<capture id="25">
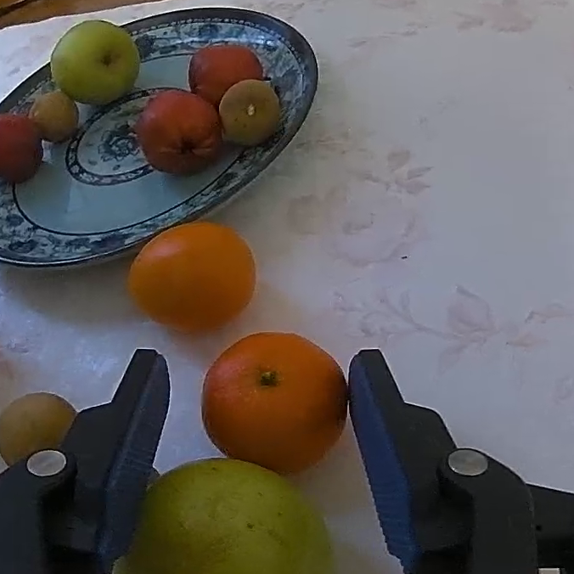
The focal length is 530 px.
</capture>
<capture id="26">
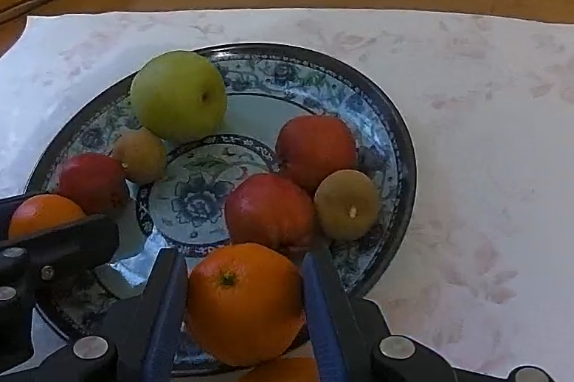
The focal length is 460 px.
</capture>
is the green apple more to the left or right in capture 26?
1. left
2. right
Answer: 1
